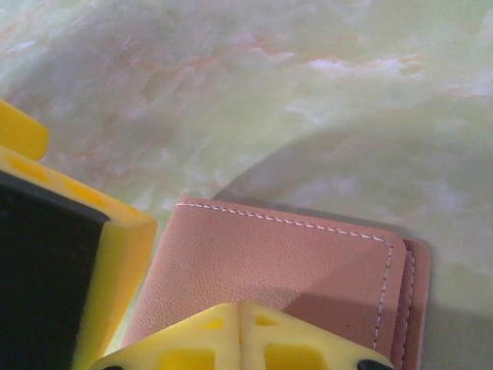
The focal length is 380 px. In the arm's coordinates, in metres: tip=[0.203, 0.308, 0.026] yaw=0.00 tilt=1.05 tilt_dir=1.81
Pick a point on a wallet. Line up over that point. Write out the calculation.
Wallet: pixel (349, 279)
Going straight down, the gripper lands at: (267, 335)
Error right in the picture ~ 0.027 m
Error up in the picture ~ 0.010 m
Picture right, in the arm's axes = (cos(yaw), sin(yaw)) = (cos(0.00), sin(0.00)) = (1.000, 0.000)
Picture up, in the arm's axes = (-sin(yaw), cos(yaw)) = (0.000, 1.000)
Move = error right * picture right + error up * picture up = 0.027 * (1.000, 0.000) + 0.010 * (0.000, 1.000) = (0.027, 0.010) m
New position = tip + move = (0.203, 0.308) + (0.027, 0.010) = (0.230, 0.318) m
Length of the move = sqrt(0.027**2 + 0.010**2) = 0.029 m
Already lined up (within 0.02 m)? 0.029 >= 0.02, so no
